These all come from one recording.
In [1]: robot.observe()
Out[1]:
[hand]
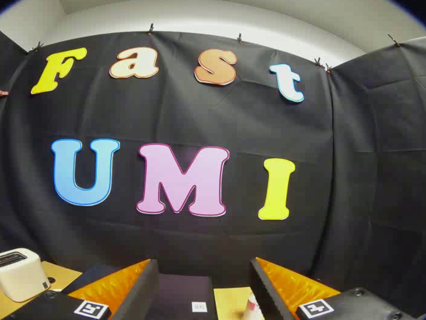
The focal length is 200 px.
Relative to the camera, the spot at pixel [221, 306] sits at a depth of 0.49 metres.
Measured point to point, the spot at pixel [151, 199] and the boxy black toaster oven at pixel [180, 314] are 0.55 metres apart.
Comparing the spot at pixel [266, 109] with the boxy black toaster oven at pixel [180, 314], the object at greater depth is the spot at pixel [266, 109].
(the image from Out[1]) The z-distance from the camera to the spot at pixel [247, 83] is 0.90 metres.
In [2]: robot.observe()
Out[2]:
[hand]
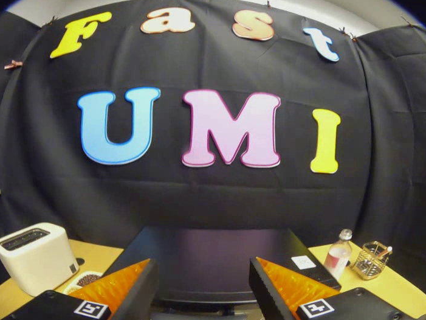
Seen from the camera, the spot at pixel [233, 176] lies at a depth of 0.72 metres.
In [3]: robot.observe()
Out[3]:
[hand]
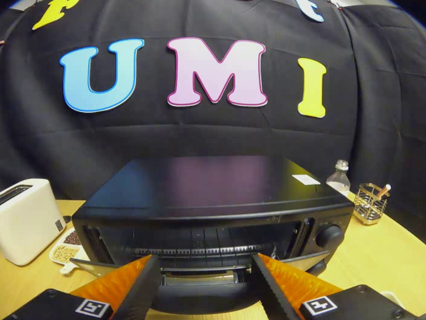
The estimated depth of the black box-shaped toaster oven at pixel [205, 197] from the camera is 0.22 metres.
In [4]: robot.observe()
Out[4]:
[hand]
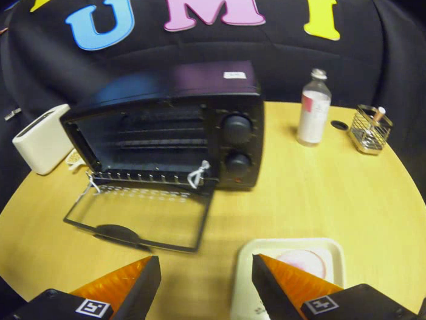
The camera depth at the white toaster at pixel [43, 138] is 0.42 metres.
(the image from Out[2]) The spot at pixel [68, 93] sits 0.67 metres from the camera.
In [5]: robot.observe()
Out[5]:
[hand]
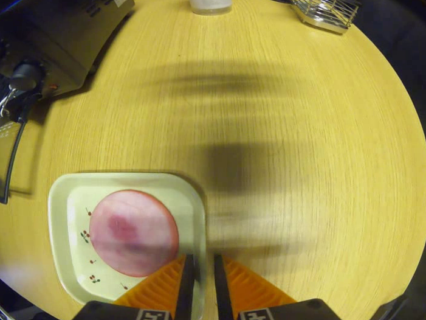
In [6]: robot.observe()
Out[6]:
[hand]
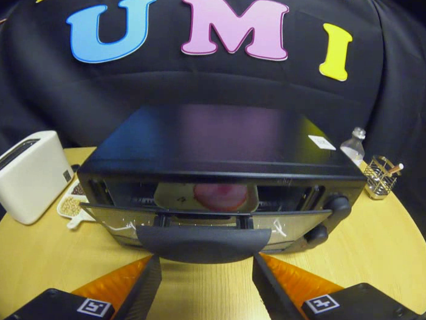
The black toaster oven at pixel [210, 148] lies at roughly 0.22 metres from the camera.
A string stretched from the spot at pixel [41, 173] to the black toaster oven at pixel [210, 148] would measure 0.39 metres.
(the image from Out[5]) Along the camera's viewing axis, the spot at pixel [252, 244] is 0.14 metres out.
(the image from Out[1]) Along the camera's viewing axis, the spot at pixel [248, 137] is 0.86 metres out.
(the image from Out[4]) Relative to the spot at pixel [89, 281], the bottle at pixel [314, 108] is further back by 0.15 metres.
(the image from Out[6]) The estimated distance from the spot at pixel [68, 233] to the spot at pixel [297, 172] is 0.40 metres.
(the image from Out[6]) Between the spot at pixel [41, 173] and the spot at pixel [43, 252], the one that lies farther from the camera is the spot at pixel [41, 173].
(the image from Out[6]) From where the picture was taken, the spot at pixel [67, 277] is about 0.20 metres away.
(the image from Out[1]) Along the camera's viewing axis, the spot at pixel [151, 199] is 0.75 metres out.
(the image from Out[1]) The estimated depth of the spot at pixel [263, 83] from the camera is 0.92 metres.
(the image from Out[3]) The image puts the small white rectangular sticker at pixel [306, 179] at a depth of 0.27 metres.
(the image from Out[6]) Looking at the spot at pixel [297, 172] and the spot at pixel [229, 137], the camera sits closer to the spot at pixel [297, 172].
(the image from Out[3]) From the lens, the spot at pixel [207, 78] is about 0.67 metres away.
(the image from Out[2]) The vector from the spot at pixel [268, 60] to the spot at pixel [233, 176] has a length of 0.59 metres.
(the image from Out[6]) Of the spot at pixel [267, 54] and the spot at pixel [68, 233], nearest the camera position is the spot at pixel [68, 233].
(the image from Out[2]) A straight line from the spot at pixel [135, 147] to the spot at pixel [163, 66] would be 0.39 metres long.
